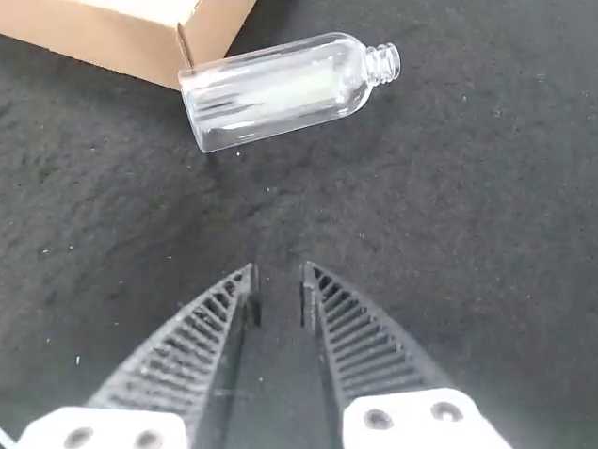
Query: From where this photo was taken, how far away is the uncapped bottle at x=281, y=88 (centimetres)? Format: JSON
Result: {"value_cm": 20.7}
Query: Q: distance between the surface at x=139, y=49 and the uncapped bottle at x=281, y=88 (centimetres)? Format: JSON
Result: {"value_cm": 8.1}
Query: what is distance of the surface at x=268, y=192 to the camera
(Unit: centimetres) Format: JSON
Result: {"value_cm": 22.2}
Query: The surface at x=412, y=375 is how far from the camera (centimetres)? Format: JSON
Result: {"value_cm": 9.3}
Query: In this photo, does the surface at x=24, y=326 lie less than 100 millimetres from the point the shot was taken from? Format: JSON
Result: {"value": false}
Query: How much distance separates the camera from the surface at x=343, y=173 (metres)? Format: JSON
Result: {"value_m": 0.224}
